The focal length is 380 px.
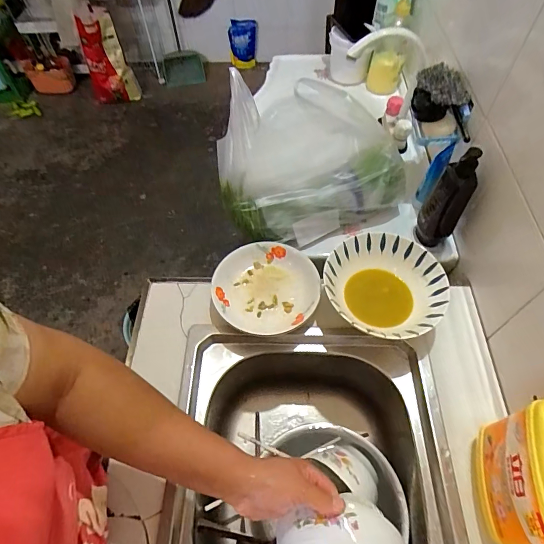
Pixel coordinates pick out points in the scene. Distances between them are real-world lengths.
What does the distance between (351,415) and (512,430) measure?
1.048 feet

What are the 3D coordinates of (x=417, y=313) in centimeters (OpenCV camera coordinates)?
(23.9, 6.9, 62.6)

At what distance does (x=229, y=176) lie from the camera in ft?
2.31

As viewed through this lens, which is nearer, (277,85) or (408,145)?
(408,145)

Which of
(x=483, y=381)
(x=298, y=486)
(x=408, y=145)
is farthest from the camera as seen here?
(x=408, y=145)

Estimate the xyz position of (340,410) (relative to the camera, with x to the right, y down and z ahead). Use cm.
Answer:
(13.5, 27.0, 74.3)

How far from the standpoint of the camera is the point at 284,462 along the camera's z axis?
41.7 cm

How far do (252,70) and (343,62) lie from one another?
1.75 metres

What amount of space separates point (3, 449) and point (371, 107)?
118.5cm

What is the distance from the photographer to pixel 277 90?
1.10 meters

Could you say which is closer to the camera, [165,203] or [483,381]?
[483,381]

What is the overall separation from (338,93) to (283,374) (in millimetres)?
563

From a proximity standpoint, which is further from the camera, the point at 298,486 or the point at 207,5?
the point at 207,5

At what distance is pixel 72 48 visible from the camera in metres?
2.11

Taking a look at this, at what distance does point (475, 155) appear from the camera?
612 mm

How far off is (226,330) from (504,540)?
1.540 ft

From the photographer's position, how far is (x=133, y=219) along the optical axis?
1.87 m

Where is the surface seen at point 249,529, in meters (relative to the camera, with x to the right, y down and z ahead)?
(-0.034, 0.384, 0.567)

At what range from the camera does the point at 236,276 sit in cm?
69.7

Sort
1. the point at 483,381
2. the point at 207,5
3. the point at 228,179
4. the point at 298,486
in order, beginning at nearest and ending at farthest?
the point at 298,486 < the point at 483,381 < the point at 228,179 < the point at 207,5

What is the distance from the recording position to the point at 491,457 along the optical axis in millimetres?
493

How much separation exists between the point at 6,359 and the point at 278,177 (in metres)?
0.57

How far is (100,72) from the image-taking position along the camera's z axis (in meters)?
2.13
